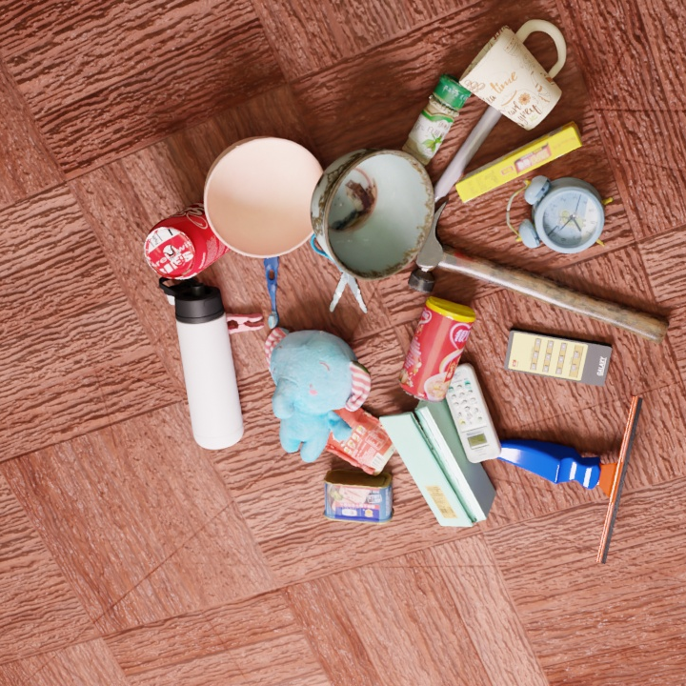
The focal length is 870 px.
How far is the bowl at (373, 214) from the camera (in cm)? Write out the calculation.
Edge pixels: (372, 149), (372, 279)
Actual size across the line of sight ≈ 15.8 cm
Apparent size = 279 − 149 = 130 px
Distance from the camera = focal length × actual size / apparent size = 870 × 15.8 / 130 = 105.7 cm
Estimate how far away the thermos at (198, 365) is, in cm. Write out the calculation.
Edge pixels: (188, 279), (226, 448)
Actual size across the line of sight ≈ 23.6 cm
Apparent size = √((226 − 188)² + (448 − 279)²) = 173 px
Distance from the camera = focal length × actual size / apparent size = 870 × 23.6 / 173 = 118.7 cm
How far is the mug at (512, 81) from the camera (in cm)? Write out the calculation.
Edge pixels: (553, 25), (493, 108)
Actual size across the line of sight ≈ 11.8 cm
Apparent size = √((553 − 493)² + (108 − 25)²) = 102 px
Distance from the camera = focal length × actual size / apparent size = 870 × 11.8 / 102 = 100.6 cm
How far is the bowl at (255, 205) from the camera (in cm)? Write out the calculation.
Edge pixels: (262, 136), (262, 258)
Actual size across the line of sight ≈ 15.0 cm
Apparent size = 258 − 136 = 122 px
Distance from the camera = focal length × actual size / apparent size = 870 × 15.0 / 122 = 107.0 cm
